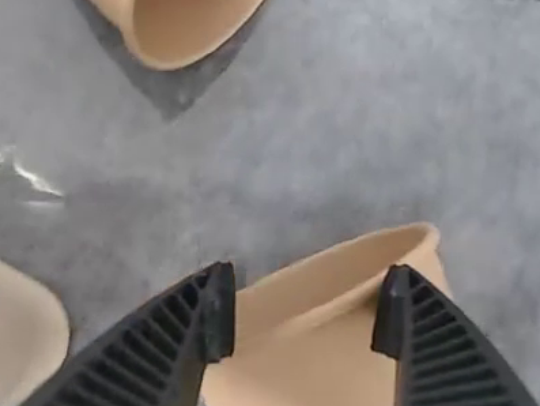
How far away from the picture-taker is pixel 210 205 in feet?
0.652

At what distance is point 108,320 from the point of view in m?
0.193

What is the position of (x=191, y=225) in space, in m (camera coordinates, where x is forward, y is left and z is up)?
(0.198, 0.025, -0.007)

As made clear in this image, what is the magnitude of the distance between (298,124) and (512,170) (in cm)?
7.3

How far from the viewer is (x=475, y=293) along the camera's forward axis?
198 millimetres

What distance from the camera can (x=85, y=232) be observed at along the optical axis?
0.642ft

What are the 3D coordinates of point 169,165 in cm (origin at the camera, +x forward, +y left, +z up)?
(20.0, 3.3, 1.2)

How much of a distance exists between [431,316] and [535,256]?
10.5 cm

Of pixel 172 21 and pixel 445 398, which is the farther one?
pixel 172 21

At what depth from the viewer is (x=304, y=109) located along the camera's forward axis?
204 millimetres

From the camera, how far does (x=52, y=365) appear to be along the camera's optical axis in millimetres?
190

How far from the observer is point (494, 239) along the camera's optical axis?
20.1 centimetres

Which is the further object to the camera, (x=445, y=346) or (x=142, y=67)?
(x=142, y=67)

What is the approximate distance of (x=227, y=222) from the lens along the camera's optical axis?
19.8 centimetres

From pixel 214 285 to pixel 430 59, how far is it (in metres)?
0.125

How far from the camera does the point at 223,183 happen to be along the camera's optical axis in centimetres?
20.0

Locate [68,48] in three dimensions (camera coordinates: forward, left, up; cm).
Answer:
(20.3, 6.6, 5.1)

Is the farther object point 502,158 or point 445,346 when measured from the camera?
point 502,158

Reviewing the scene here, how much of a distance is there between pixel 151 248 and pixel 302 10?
0.095 meters

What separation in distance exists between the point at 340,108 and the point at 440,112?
34 mm

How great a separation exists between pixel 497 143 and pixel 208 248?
0.102 m
